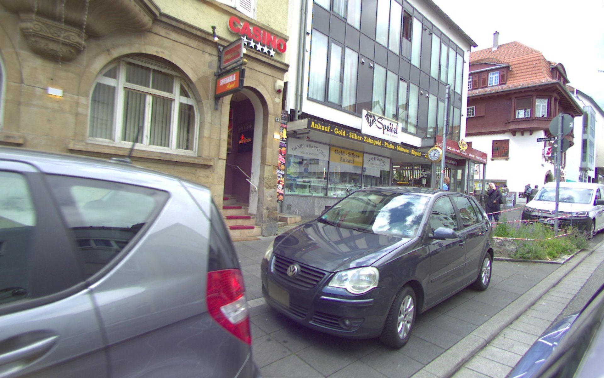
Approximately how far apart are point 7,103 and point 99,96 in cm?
156

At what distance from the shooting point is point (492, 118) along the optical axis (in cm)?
2756

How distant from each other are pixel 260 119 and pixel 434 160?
35.1 feet

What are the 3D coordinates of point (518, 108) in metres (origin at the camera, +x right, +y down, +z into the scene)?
(18.44, -6.15, 26.08)

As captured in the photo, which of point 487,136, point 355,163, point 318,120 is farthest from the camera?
point 487,136

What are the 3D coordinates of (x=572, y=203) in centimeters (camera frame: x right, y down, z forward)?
(862, 55, 982)

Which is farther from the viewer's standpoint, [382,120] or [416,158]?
[416,158]

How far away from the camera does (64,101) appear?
4960 millimetres

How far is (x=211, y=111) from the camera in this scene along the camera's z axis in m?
6.60

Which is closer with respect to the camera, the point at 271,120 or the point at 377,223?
the point at 377,223

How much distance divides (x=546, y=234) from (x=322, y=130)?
6.85 metres

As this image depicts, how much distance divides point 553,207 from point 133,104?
1217cm

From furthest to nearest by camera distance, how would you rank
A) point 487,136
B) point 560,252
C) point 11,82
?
point 487,136 > point 560,252 > point 11,82

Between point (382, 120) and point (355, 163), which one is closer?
point (382, 120)

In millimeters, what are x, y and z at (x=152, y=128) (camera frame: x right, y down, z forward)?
(-3064, -1137, 6555)

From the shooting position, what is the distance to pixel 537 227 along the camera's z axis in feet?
25.5

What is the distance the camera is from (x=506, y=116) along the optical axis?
26841 millimetres

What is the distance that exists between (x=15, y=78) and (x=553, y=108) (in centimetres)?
3244

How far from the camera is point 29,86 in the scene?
468cm

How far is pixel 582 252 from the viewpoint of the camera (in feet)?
24.2

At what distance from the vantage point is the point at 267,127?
24.9 ft

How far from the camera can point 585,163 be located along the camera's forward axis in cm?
3534

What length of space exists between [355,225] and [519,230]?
5.54 m
